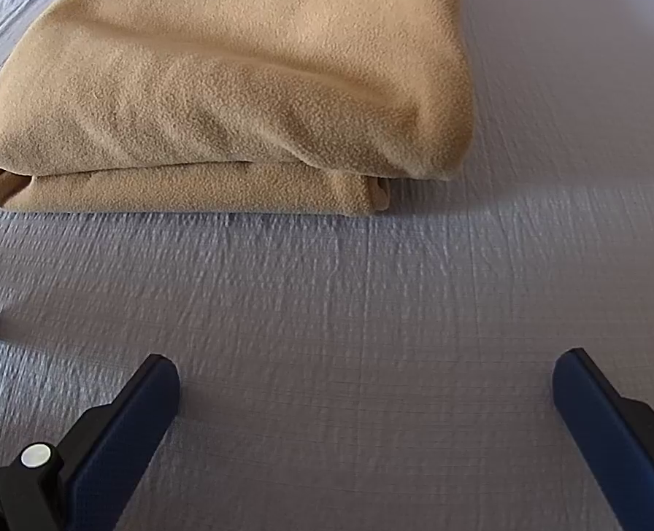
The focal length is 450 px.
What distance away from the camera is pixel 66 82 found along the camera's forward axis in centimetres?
12.8

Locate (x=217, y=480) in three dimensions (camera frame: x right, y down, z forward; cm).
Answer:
(-2.9, 5.5, 10.3)

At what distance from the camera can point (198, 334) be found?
122 mm

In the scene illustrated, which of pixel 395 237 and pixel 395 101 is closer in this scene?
pixel 395 101

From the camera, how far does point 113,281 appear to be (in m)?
0.132

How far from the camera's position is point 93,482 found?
68 mm

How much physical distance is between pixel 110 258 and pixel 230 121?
0.062m

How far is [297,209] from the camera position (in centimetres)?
13.5

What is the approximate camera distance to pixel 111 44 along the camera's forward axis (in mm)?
131

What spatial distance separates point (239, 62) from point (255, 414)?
0.095m

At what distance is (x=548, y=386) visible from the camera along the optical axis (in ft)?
0.354

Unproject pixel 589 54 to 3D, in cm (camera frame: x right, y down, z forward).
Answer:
(13.7, -11.0, 18.8)

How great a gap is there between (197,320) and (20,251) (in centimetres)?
8.5

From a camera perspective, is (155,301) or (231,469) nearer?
(231,469)

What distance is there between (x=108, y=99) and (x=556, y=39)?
21.6cm

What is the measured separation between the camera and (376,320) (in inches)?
4.78

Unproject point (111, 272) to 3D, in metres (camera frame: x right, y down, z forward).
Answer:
(-0.070, 0.003, 0.134)

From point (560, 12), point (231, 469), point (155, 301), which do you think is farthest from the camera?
point (560, 12)

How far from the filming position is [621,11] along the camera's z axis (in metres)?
0.217

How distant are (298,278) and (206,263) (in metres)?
0.029

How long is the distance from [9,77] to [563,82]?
0.246m

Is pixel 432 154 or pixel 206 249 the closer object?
pixel 432 154

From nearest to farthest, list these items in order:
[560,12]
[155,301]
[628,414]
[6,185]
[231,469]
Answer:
[628,414]
[231,469]
[155,301]
[6,185]
[560,12]
